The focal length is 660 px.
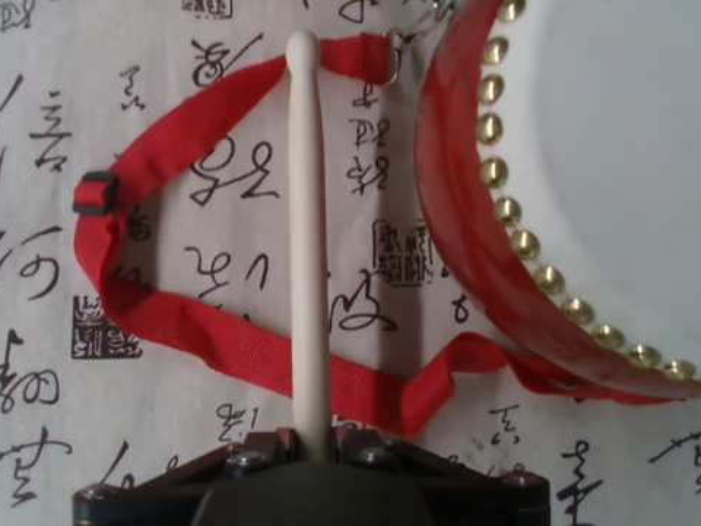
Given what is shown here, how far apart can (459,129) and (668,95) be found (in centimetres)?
6.0

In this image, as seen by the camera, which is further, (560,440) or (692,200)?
(560,440)

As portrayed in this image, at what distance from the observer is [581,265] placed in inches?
7.71

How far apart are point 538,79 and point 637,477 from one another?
20.0 centimetres

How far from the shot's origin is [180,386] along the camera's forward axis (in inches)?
11.65

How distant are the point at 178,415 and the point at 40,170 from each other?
12.9cm

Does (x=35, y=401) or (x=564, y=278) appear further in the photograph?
(x=35, y=401)

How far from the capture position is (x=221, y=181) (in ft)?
0.99

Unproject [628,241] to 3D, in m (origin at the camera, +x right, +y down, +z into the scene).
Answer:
(0.080, -0.006, 0.195)

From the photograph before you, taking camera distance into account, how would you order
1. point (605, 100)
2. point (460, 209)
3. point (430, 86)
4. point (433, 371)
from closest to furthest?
point (605, 100) → point (460, 209) → point (430, 86) → point (433, 371)

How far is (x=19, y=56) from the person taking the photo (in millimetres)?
301

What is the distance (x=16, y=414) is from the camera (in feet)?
0.95

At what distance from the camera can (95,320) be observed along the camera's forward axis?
0.29m

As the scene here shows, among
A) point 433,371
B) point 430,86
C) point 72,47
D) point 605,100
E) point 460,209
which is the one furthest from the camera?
point 72,47

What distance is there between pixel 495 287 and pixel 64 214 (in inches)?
7.72

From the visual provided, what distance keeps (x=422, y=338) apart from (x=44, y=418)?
0.570 feet

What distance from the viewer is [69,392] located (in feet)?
0.96

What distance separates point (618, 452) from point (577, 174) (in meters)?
0.17

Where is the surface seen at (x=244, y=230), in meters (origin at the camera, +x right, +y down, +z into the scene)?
(-0.049, -0.015, 0.302)

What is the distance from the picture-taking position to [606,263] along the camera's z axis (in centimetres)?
19.5

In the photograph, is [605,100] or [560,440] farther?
[560,440]

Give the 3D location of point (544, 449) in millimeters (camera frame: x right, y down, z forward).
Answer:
(87, 84, 303)

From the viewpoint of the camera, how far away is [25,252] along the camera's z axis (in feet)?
0.97
